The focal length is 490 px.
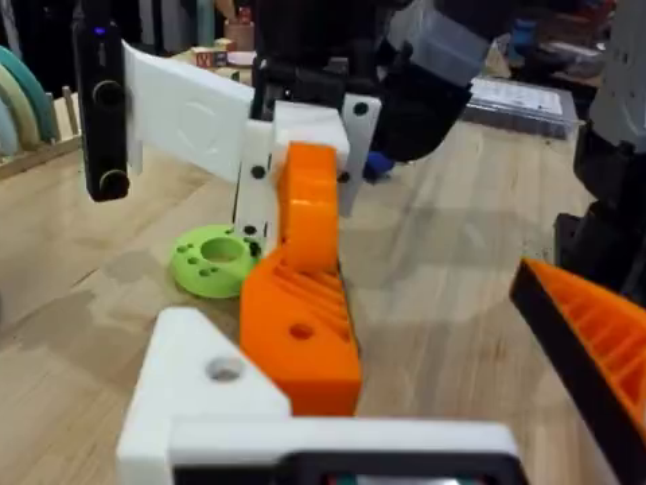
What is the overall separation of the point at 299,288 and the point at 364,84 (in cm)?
13.3

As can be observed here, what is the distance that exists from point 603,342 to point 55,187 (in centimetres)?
52.5

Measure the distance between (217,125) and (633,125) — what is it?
295mm

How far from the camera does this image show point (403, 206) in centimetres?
57.1

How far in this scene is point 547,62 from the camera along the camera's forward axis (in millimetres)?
1555

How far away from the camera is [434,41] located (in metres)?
0.343

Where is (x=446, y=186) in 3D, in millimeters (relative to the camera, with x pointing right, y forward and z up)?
(153, 625, 70)

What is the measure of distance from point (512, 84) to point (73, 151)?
29.58 inches

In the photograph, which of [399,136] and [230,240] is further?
[230,240]

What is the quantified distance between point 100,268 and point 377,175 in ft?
1.144

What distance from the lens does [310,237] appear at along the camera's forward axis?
0.182 meters

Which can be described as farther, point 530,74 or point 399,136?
point 530,74

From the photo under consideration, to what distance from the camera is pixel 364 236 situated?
1.677 feet

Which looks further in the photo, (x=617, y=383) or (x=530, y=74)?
(x=530, y=74)

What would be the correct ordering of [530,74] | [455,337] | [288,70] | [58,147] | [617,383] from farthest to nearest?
[530,74]
[58,147]
[455,337]
[288,70]
[617,383]

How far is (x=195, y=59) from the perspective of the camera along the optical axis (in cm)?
90.2

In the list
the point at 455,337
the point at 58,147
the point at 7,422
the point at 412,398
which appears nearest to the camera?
the point at 7,422

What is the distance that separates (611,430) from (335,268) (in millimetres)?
97

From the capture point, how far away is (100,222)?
470 millimetres

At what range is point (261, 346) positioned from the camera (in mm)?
152

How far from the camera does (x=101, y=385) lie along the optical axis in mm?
321

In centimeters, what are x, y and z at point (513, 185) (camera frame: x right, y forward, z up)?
(24.4, 65.1, 7.4)

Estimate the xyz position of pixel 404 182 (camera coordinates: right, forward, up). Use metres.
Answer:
(0.101, 0.618, 0.074)
